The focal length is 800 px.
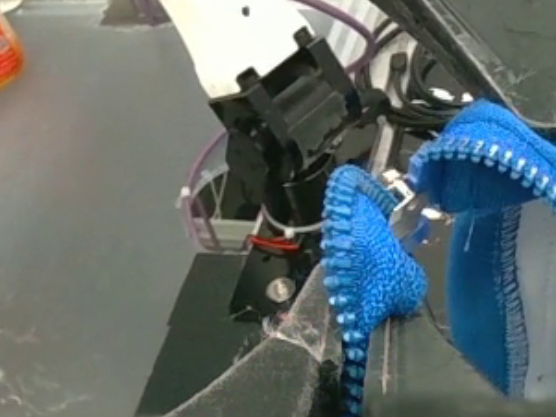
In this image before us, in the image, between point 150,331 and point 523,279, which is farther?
point 150,331

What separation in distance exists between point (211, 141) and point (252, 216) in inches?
4.29

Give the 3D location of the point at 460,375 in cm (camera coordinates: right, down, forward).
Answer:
(2.1, 1.9, 8.8)

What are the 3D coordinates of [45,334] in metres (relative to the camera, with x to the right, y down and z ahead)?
(-0.162, 0.089, 0.604)

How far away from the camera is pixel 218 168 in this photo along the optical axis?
0.68 metres

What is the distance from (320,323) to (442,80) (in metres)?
0.60

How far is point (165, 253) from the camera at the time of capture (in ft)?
2.06

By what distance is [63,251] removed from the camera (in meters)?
0.66

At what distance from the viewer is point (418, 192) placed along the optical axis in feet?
0.45

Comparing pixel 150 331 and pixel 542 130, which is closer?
pixel 542 130

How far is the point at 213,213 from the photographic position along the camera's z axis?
642 mm

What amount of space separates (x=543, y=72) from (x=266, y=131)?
1.191 feet

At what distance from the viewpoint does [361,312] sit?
0.354 ft

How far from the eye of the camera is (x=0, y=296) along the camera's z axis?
25.36 inches

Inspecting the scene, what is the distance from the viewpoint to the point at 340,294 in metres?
0.11

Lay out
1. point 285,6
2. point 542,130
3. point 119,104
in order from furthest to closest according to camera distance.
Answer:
point 119,104
point 285,6
point 542,130

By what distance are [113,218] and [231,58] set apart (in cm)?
23.3

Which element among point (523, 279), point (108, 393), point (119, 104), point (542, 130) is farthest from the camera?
point (119, 104)

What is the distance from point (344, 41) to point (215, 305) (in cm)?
30.0

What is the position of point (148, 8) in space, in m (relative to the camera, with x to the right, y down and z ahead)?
(-0.132, -0.210, 0.865)

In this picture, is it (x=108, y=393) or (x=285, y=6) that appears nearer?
(x=285, y=6)

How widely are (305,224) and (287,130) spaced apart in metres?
0.09

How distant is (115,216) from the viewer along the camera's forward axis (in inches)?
26.39
